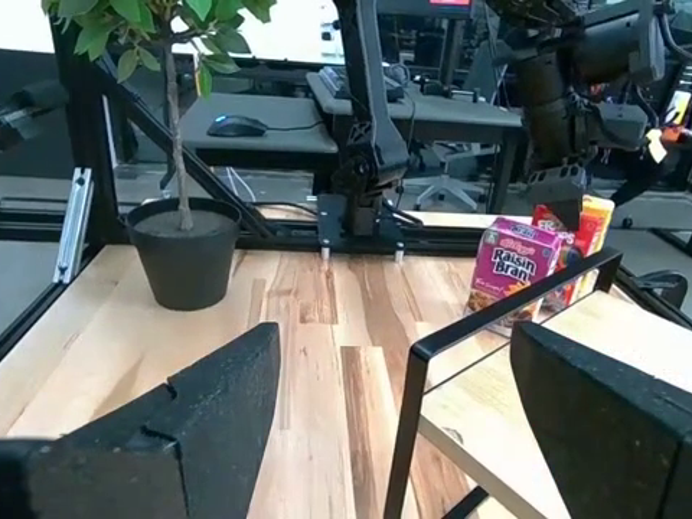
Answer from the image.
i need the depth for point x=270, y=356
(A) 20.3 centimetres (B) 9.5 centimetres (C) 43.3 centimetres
B
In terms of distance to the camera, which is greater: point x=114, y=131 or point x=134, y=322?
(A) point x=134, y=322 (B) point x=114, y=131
B
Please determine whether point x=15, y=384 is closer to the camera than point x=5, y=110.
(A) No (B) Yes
B
